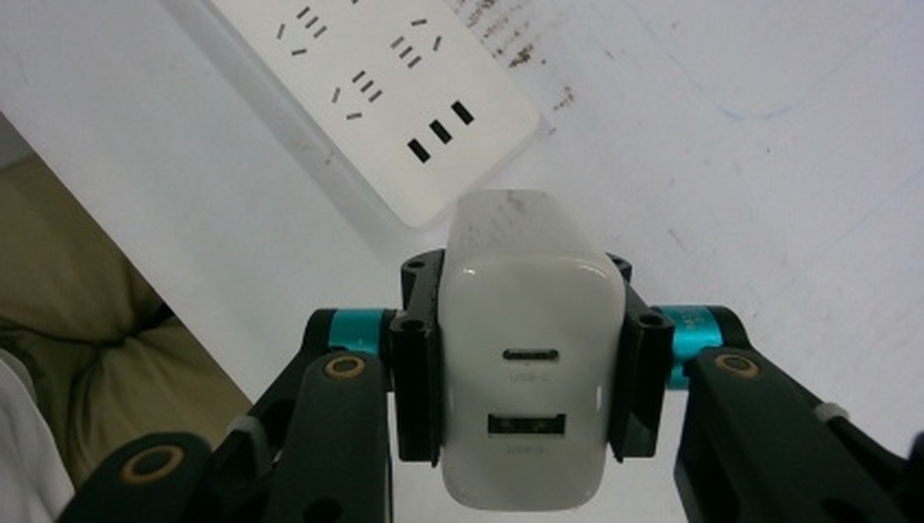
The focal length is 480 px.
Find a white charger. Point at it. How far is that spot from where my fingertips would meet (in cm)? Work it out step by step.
Where the fingertips would meet: pixel (498, 288), depth ≈ 11.2 cm
White charger: pixel (535, 382), depth ≈ 8.1 cm
Forward = object depth − fingertip depth = 8.1 − 11.2 = -3.1 cm
Right of the fingertips ≈ 0.4 cm
Down from the fingertips ≈ 1.4 cm
Distance = √(forward² + right² + down²) = √((-3.1)² + 0.4² + 1.4²) = 3.4 cm
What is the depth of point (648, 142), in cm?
25.6
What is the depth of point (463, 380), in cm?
8.1
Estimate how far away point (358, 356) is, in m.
0.074
